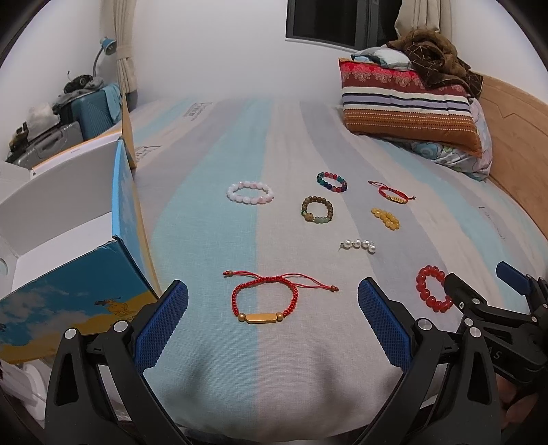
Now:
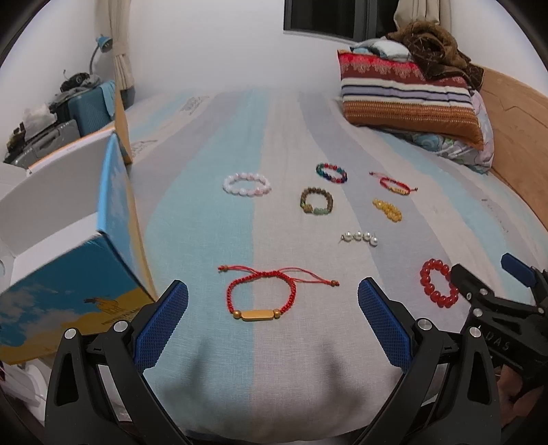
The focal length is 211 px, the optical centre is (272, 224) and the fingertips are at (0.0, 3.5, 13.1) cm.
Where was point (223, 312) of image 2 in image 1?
[227, 312]
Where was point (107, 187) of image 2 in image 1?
[118, 193]
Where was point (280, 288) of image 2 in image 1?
[282, 293]
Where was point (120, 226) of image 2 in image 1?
[131, 231]
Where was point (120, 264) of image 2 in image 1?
[133, 268]
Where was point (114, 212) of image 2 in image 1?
[125, 218]
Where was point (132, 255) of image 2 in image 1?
[142, 259]
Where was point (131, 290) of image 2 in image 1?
[141, 293]
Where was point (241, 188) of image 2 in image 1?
[245, 196]
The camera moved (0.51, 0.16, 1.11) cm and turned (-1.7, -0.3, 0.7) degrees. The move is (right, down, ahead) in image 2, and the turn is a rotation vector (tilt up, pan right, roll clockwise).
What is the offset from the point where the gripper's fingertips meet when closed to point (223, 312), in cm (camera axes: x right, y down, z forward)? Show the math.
Match in image 1: (227, 312)
Lens distortion: small
Without the rotation = (227, 312) rotated by (1.7, 0.3, -0.7) degrees = (230, 305)
Disparity in x = 230 - 223 = 7 px, too small to triangulate
Depth ≈ 18.3 cm
Right of the camera ≈ -4.6 cm
Down from the camera ≈ 8.2 cm
From the fingertips = (right, down, depth) - fingertips = (-4.6, 8.2, 18.3) - (0.0, 3.5, 13.1) = (-4.6, 4.7, 5.2) cm
Between the fingers? no
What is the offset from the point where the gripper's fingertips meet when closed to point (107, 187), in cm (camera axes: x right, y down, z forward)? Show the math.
Match in image 1: (118, 193)
Lens distortion: too large to triangulate
Depth ≈ 13.5 cm
Right of the camera ≈ -13.8 cm
Down from the camera ≈ -3.2 cm
From the fingertips = (right, down, depth) - fingertips = (-13.8, -3.2, 13.5) - (0.0, 3.5, 13.1) = (-13.8, -6.7, 0.4) cm
Between the fingers? no
